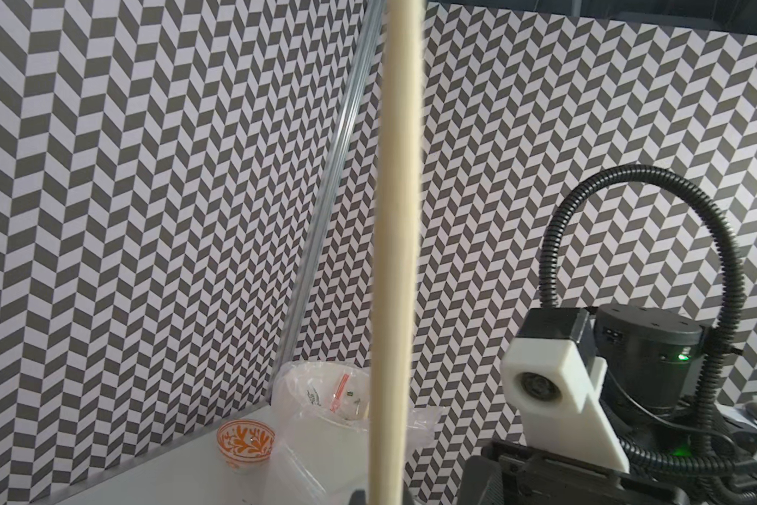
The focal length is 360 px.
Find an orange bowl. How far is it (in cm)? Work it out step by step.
Position in the image: (244, 435)
Endpoints: (241, 419), (252, 466)
Size in the image = √((252 - 241)² + (466 - 419)²) = 48 px
Real size ≈ 8.9 cm
Depth = focal length · real size / size in the image = 360 · 8.9 / 48 = 66.8 cm
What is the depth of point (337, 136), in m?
0.805
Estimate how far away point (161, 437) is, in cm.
66.7
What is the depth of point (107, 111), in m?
0.432
